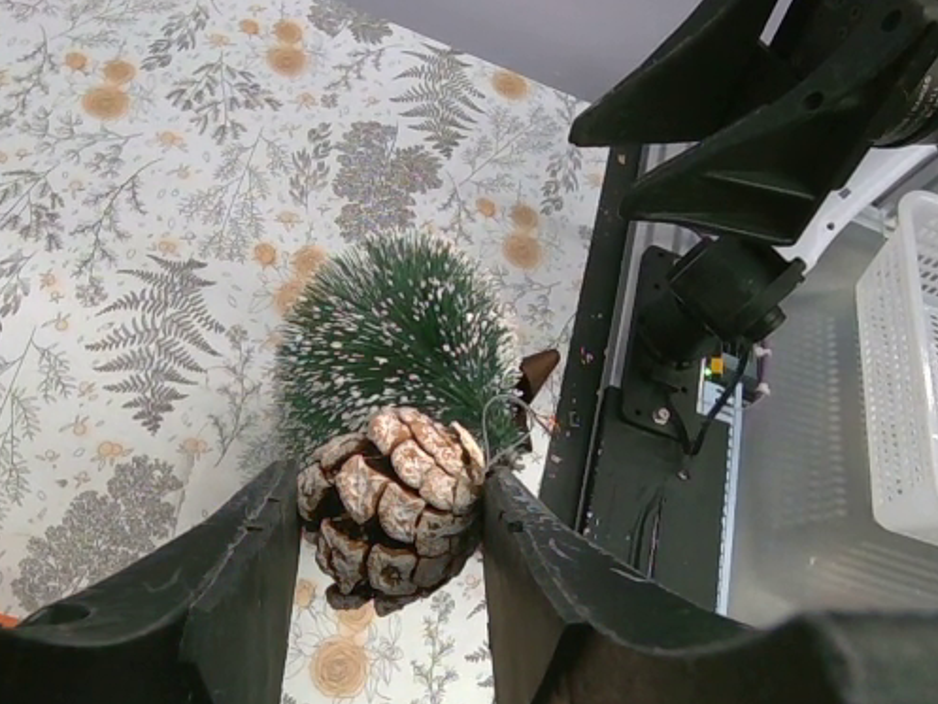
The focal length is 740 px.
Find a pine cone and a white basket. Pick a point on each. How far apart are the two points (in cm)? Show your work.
Pine cone: pixel (387, 493), depth ≈ 12.9 cm
White basket: pixel (937, 272), depth ≈ 74.3 cm
Offset across the image ≈ 57.0 cm
Depth offset = 74.3 - 12.9 = 61.4 cm
Straight-line distance = sqrt(offset across the image^2 + depth offset^2) = sqrt(57.0^2 + 61.4^2) = 83.8 cm
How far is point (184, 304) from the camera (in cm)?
59.5
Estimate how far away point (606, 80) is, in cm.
82.6
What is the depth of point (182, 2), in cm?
73.2
